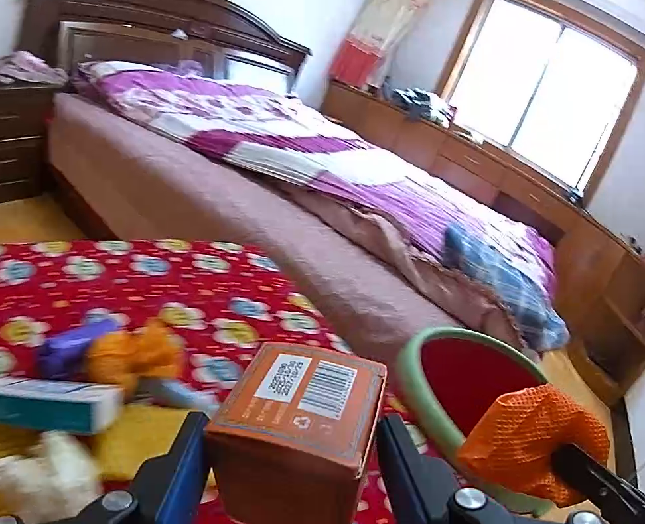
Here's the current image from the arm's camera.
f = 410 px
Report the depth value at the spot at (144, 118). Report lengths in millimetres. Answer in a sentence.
The spot at (144, 118) sits 1304 mm from the camera.
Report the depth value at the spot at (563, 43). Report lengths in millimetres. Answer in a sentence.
The spot at (563, 43) sits 2699 mm from the camera.
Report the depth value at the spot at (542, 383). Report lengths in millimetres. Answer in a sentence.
The spot at (542, 383) sits 457 mm from the camera.
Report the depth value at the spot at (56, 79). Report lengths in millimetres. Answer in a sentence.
The spot at (56, 79) sits 1346 mm from the camera.
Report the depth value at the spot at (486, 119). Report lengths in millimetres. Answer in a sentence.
The spot at (486, 119) sits 3238 mm from the camera.
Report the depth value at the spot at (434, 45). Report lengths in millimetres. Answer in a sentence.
The spot at (434, 45) sits 3206 mm from the camera.
